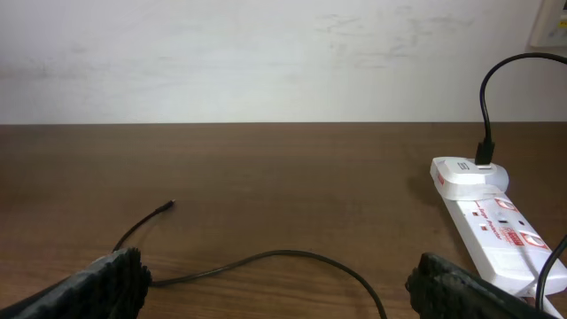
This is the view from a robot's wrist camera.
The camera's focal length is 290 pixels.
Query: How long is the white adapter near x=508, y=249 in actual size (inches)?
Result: 6.1
